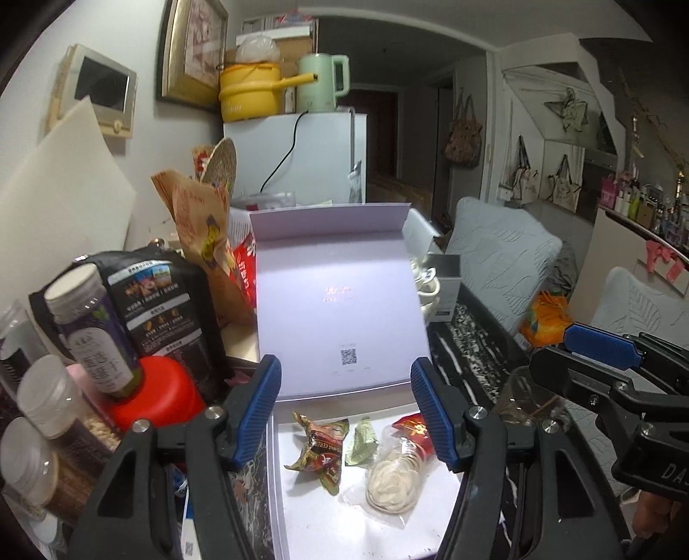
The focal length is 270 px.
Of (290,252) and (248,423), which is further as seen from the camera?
(290,252)

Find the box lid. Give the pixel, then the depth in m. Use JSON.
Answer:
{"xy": [336, 310], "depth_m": 0.346}

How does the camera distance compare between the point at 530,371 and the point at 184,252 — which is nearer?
the point at 530,371

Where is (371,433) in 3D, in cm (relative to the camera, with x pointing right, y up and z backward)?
(3.4, -17.1, -28.6)

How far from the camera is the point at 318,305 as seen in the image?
34.6 cm

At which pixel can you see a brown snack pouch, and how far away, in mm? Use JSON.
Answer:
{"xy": [321, 452], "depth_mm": 248}

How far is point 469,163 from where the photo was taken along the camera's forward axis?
1800 millimetres

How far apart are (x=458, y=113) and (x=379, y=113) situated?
168.0 centimetres

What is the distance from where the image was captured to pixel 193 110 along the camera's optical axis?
60.5cm

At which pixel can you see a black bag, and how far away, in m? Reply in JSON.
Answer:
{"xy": [168, 310], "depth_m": 0.257}

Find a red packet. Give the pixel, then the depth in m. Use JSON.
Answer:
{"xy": [413, 430], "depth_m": 0.287}

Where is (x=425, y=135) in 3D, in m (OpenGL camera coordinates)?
(1.012, 1.905, -2.727)

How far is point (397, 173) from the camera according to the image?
3.539 meters

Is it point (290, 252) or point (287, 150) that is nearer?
point (290, 252)

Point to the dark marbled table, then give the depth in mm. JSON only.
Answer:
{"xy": [473, 344], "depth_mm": 465}

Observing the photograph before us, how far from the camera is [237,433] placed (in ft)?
0.225

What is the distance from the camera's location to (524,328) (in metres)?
1.232

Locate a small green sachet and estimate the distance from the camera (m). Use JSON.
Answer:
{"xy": [361, 441], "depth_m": 0.278}

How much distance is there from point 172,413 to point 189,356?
112mm

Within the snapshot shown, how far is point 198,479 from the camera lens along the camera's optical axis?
48mm

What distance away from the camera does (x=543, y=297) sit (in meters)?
1.255

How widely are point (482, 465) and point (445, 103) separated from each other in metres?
3.221

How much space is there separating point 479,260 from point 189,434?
2.731 feet
